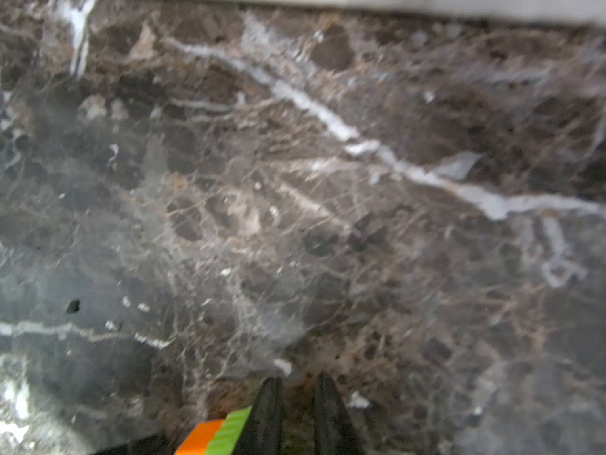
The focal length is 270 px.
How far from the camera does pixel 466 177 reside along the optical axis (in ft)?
0.302

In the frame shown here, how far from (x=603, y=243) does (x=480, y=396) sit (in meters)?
0.058

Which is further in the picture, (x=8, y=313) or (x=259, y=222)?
(x=8, y=313)

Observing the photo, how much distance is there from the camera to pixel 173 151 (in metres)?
0.114

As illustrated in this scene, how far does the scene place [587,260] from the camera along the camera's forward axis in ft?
0.278

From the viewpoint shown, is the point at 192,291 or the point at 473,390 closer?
the point at 473,390

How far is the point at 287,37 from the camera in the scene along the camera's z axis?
0.106 m

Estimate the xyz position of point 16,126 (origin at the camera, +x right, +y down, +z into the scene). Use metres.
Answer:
(-0.146, -0.048, 0.131)

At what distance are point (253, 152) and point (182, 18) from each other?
2.59 inches

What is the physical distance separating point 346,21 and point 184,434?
16.5 cm

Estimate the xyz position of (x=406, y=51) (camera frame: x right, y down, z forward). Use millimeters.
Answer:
(37, -58, 98)

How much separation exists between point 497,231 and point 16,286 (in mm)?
212

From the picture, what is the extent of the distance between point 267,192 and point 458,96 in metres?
0.074

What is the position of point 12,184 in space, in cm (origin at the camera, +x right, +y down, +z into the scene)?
(-14.8, -2.0, 13.0)

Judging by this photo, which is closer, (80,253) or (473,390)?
(473,390)

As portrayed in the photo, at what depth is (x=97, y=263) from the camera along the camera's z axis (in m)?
0.119

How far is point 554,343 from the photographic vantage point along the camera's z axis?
0.280 feet

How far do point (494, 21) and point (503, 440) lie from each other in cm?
12.8

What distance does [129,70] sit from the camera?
120 mm

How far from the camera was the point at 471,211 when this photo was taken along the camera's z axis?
0.300ft

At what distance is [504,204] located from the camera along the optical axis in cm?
9.0
